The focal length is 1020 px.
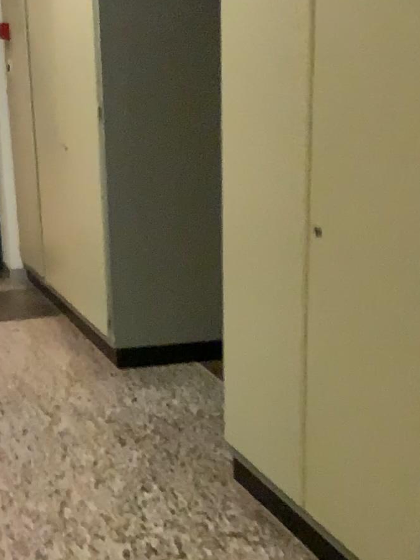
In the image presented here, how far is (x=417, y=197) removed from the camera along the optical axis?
7.15 feet

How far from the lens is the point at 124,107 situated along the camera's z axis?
173 inches

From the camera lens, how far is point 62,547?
2.96 meters

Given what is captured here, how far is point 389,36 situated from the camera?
222 cm

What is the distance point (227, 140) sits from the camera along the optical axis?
3.03 meters

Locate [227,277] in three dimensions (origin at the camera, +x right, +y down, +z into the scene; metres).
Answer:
(0.06, 0.00, 3.17)

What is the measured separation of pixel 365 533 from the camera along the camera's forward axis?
2.52 metres

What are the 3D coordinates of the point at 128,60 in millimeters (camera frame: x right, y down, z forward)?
(-342, -914, 4353)

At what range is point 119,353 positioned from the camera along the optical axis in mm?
4599

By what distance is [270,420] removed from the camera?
3.02m

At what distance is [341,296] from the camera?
8.32 feet
